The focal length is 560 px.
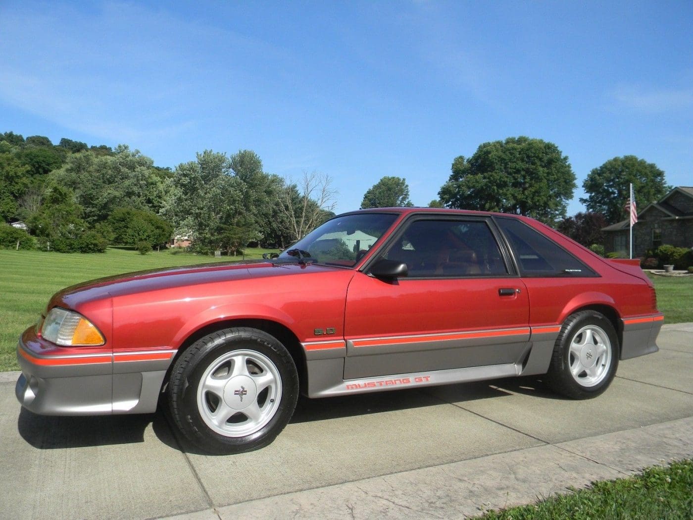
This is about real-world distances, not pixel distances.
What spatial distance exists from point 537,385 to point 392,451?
7.60 ft

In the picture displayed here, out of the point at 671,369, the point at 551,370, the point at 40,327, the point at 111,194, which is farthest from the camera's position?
the point at 111,194

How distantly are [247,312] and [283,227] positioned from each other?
59640 mm

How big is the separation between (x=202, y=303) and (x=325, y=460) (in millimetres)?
1205

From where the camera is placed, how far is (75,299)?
3359 mm

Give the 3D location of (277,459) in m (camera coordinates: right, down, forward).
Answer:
(-0.42, 1.21, 3.40)

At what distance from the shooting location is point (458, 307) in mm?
4098

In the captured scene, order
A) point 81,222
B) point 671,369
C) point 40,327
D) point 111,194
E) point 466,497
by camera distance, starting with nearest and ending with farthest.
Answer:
point 466,497 < point 40,327 < point 671,369 < point 81,222 < point 111,194

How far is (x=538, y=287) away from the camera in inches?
177

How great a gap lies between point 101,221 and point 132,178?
641 cm

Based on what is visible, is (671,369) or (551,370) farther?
(671,369)

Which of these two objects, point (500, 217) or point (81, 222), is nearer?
point (500, 217)

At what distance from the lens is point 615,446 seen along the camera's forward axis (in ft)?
12.0

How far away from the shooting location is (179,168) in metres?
58.2

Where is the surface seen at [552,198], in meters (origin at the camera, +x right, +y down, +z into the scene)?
(25.87, -7.69, 70.69)

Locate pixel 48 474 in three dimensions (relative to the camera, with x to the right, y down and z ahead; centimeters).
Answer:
(-165, 119, 311)

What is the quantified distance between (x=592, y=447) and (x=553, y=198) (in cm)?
7196

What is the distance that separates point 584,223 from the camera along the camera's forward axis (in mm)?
58438

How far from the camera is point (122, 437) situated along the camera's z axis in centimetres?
372

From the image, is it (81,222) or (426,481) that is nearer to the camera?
(426,481)

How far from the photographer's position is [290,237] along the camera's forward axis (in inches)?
2367

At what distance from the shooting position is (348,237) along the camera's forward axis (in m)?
4.48

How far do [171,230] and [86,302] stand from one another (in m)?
57.1
